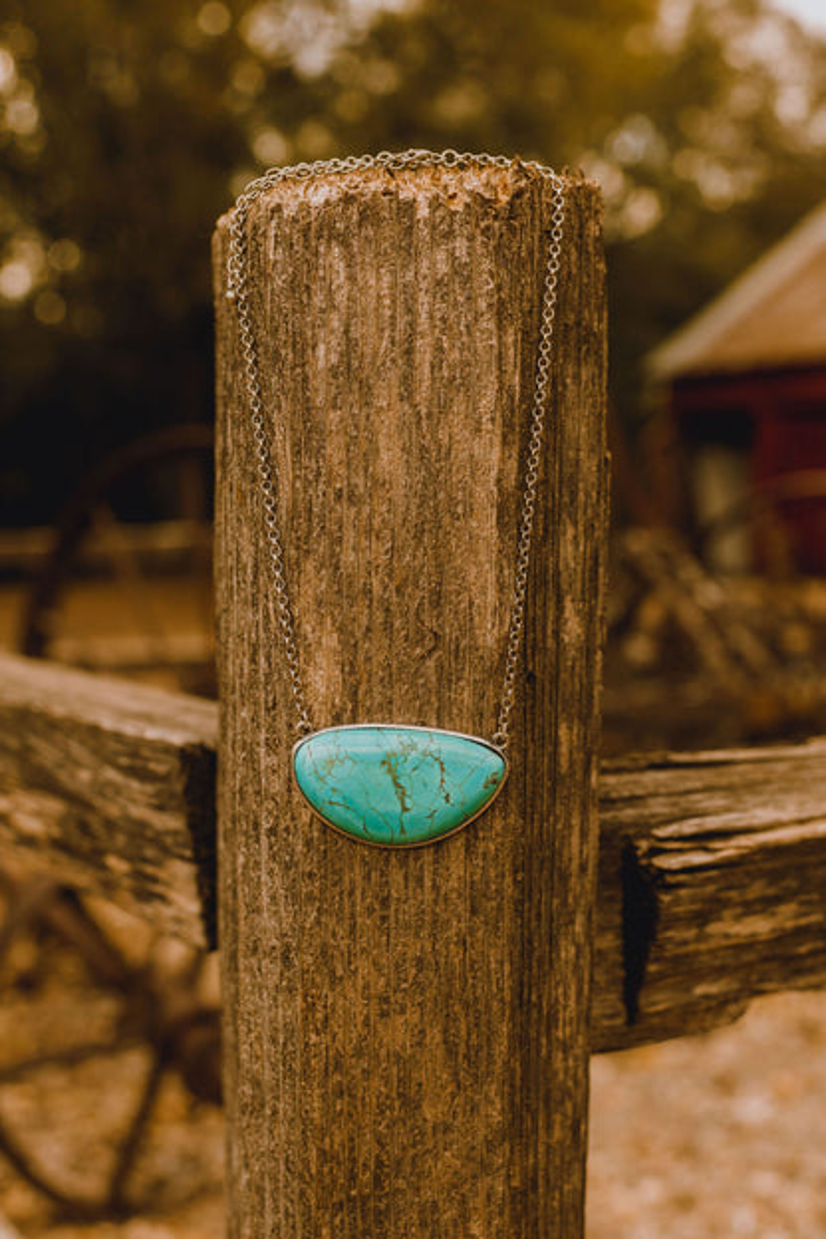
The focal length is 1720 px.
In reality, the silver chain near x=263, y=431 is 10.2 cm wide.
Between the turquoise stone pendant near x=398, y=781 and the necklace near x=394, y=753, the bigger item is the necklace.
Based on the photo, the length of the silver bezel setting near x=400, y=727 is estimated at 7.1 cm.
